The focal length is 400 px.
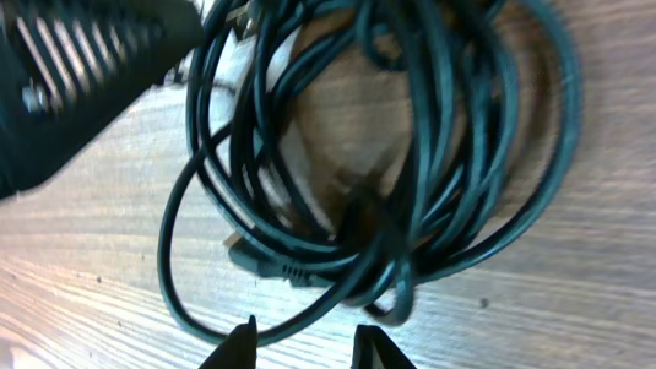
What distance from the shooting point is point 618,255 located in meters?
0.128

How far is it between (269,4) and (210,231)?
0.408 feet

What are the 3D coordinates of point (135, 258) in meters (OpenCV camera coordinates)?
(-0.133, 0.051, 0.266)

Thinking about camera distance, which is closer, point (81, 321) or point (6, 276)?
point (81, 321)

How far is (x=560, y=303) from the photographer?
5.46 inches

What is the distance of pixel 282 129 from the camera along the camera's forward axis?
0.603 feet

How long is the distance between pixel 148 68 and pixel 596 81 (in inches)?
5.42

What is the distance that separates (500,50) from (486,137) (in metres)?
0.027

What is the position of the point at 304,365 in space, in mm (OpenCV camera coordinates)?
(-12, 95, 204)

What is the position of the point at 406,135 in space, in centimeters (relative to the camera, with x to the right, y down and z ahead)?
(3.0, -1.9, 15.6)

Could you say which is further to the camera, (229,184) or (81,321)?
(81,321)

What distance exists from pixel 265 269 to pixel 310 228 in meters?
0.029

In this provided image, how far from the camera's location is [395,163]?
160 mm

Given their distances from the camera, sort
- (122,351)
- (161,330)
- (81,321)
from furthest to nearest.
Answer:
(81,321) → (122,351) → (161,330)

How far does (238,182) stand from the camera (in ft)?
0.599

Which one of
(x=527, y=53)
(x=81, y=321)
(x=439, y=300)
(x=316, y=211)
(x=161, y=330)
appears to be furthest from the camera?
(x=81, y=321)

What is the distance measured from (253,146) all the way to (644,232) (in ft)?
0.485

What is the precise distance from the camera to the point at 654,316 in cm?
12.6

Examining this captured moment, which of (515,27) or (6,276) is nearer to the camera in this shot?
(515,27)

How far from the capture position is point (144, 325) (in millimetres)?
277

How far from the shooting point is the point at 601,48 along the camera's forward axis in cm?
12.2

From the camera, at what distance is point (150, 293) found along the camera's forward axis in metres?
0.264

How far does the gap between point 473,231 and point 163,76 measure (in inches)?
4.64
